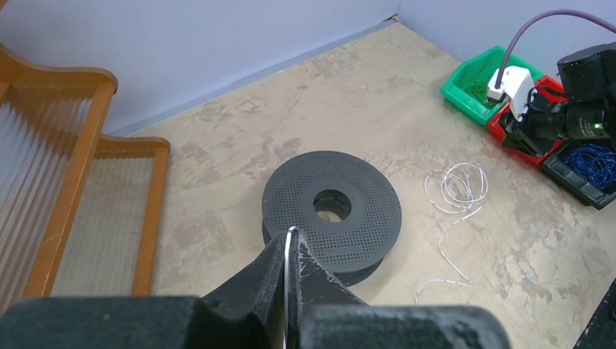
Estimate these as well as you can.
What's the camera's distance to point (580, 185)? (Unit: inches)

23.6 in.

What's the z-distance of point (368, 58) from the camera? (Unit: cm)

81.7 cm.

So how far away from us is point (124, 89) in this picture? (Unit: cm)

58.6 cm.

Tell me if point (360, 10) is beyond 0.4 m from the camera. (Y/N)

Y.

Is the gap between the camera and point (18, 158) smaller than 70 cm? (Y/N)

Y.

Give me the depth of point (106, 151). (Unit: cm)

55.4 cm.

